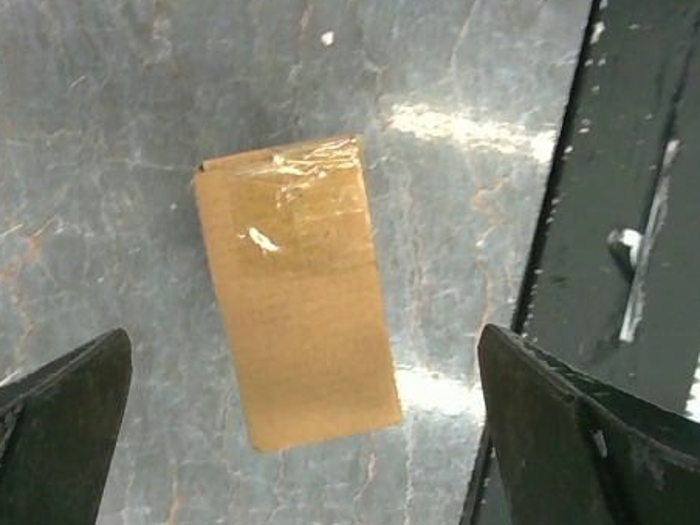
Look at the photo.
Which one's further back, point (11, 178) or point (389, 384)?
point (11, 178)
closer one? point (651, 195) / point (17, 429)
point (17, 429)
Point (11, 178) and point (17, 429): distance (cm)?
31.2 cm
How far is point (144, 61) from me, looking through this camera (cm)?
35.3 cm
Distance from camera to point (361, 39): does it exceed 27 cm? Reply YES or NO.
YES
In this picture, how far from the camera is point (499, 274) (cm)?
38.3 cm
How far apart are point (144, 61) and point (651, 195) in real space, point to point (cm)?
31.9 cm
